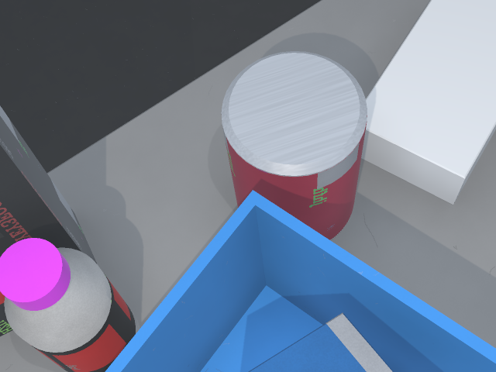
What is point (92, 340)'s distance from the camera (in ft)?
1.185

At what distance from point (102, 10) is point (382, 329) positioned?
1.196 meters

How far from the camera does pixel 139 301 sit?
444 millimetres

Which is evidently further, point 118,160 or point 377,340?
point 118,160

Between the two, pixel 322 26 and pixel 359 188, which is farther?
pixel 322 26

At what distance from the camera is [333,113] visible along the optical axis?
14.35 inches

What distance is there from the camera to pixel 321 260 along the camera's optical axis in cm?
33.6

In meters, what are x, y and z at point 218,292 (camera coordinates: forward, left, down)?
(0.362, 0.015, 0.053)

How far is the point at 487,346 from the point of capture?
0.300 m

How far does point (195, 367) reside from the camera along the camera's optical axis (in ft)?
1.331

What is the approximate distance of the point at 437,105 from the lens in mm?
446

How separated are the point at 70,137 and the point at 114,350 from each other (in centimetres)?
96.0

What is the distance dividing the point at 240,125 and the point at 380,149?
0.401 feet

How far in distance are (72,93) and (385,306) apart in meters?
1.110

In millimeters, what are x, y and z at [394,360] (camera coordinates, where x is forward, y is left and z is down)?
(390, -78, 93)

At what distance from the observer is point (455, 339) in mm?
304

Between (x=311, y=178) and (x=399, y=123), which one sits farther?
(x=399, y=123)

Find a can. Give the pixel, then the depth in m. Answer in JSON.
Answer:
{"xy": [297, 136], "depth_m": 0.360}
